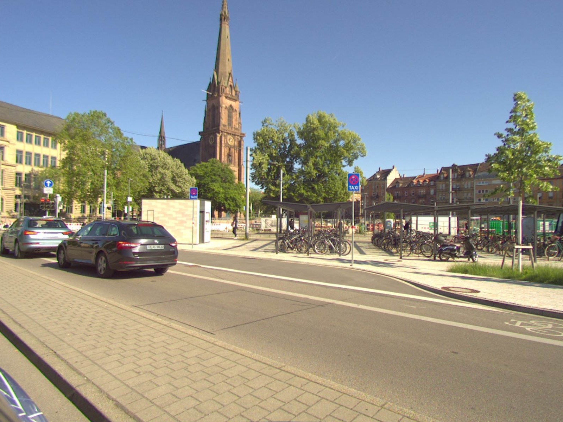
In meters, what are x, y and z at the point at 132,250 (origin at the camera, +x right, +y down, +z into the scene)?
(-3.64, 0.95, 8.64)

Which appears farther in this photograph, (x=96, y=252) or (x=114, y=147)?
(x=114, y=147)

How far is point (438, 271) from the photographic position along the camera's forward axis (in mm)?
12109

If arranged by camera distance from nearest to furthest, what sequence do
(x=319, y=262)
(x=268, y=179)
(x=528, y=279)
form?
(x=528, y=279), (x=319, y=262), (x=268, y=179)

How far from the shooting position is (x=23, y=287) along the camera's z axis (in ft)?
22.8

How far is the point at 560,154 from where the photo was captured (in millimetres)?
10332

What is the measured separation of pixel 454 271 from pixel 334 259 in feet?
15.9

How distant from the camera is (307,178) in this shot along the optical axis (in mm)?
58510

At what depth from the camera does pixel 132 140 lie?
6642 centimetres

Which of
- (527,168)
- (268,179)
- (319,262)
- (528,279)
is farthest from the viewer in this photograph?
(268,179)

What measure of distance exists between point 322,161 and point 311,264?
4730 cm

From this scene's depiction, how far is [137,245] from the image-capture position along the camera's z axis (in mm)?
8756

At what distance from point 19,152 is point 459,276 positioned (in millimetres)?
82958

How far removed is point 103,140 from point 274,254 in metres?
61.8

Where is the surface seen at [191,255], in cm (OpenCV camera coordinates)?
(-412, 199, 1618)

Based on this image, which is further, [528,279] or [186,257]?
[186,257]

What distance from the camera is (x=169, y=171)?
71.0 m

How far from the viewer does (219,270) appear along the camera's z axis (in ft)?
37.2

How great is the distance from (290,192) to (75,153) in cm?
4100

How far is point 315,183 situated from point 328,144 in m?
7.00

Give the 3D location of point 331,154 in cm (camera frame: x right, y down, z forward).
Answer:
(854, -942, 6022)

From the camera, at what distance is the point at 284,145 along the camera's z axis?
6867 centimetres

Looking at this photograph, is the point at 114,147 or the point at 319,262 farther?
the point at 114,147
